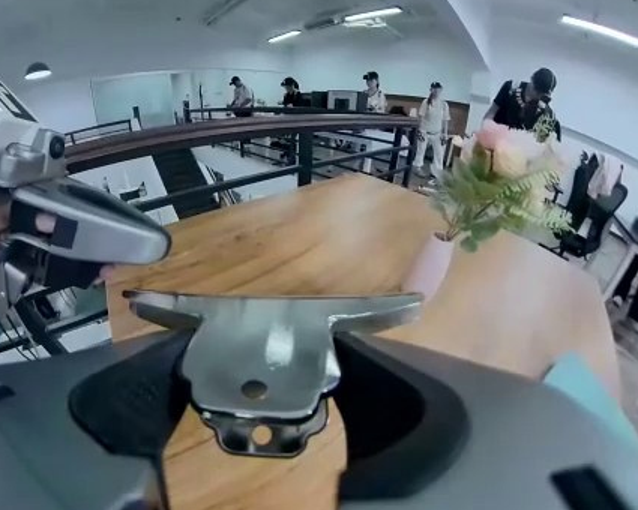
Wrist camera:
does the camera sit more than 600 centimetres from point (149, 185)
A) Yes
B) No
B)
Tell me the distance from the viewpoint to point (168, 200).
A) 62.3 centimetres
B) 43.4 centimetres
A)
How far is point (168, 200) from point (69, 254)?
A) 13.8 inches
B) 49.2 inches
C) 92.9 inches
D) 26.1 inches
D)
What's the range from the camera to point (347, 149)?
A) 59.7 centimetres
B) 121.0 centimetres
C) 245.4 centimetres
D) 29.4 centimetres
C)
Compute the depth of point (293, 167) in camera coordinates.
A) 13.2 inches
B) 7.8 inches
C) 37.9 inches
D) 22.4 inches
C)
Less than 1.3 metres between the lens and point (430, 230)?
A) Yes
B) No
A)
